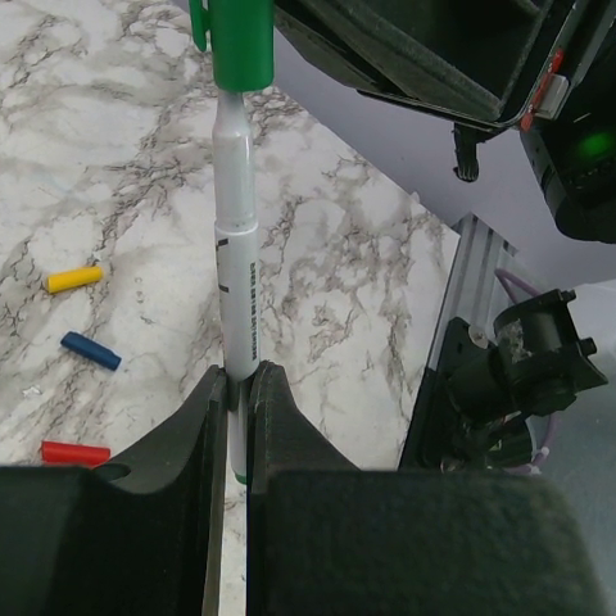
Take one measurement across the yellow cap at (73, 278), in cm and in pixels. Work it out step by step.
True span ≈ 4.3 cm
Opposite edges: (45, 286), (102, 270)
Apparent span = √((102 − 45)² + (286 − 270)²) = 59 px
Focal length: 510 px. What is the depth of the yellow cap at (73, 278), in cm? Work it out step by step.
Distance = focal length × true span ÷ apparent span = 510 × 4.3 ÷ 59 = 37.2 cm
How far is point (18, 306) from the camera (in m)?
0.347
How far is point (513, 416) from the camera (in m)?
0.491
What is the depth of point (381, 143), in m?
0.675
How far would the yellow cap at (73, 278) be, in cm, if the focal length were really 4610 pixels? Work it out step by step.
Distance = focal length × true span ÷ apparent span = 4610 × 4.3 ÷ 59 = 336.0 cm
